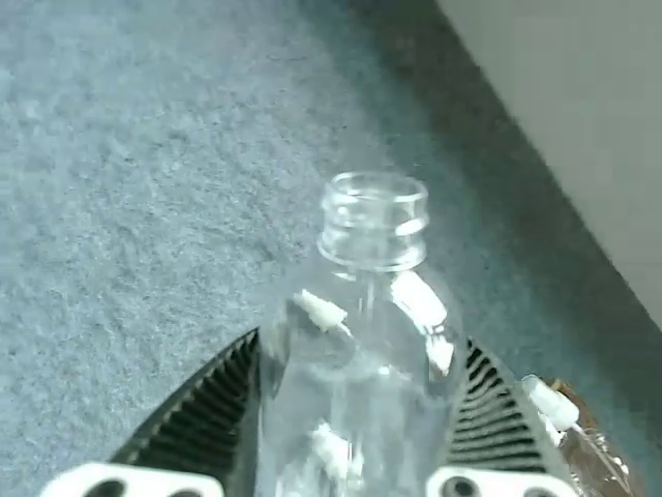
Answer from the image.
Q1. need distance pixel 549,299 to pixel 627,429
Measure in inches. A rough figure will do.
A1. 5 in.

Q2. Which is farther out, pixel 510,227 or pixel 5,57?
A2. Pixel 510,227.

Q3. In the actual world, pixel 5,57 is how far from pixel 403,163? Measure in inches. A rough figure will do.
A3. 12 in.

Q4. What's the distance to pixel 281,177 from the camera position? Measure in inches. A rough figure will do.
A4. 15 in.

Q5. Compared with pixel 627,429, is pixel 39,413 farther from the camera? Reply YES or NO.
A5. NO.

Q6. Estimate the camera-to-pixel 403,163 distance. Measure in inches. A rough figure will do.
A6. 17 in.

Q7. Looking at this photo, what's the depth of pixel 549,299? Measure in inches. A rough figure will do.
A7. 17 in.

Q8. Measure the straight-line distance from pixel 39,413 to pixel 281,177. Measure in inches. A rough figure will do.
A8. 9 in.

